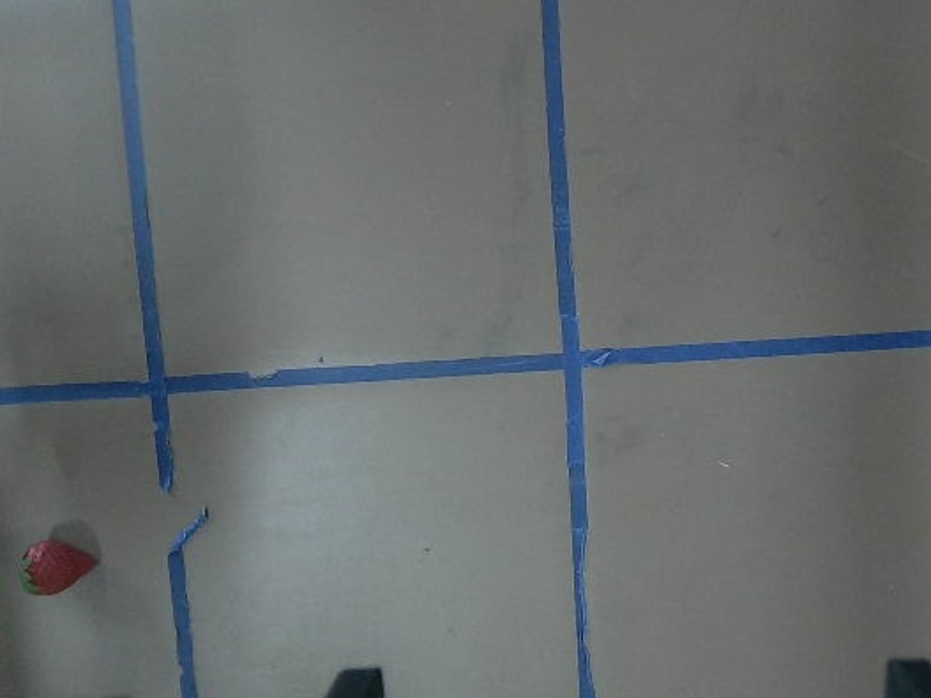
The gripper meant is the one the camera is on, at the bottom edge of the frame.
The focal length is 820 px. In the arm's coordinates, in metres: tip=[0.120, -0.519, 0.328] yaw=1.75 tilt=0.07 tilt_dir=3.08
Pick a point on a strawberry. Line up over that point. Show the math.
Strawberry: at (53, 566)
Where the gripper would land: (585, 465)
Offset right in the picture ≈ -0.306 m
Offset up in the picture ≈ -0.048 m
Picture right, in the arm's axes = (cos(yaw), sin(yaw)) = (cos(1.75), sin(1.75)) = (-0.178, 0.984)
Picture up, in the arm's axes = (-sin(yaw), cos(yaw)) = (-0.984, -0.178)
Move = offset right · picture right + offset up · picture up = -0.306 · (-0.178, 0.984) + (-0.048) · (-0.984, -0.178) = (0.102, -0.293) m
Goal = tip + move = (0.120, -0.519) + (0.102, -0.293) = (0.222, -0.812) m
Distance to move = √(0.102² + (-0.293)²) = 0.310 m
Lined up before moving (within 0.02 m)? 0.310 ≥ 0.02, so no
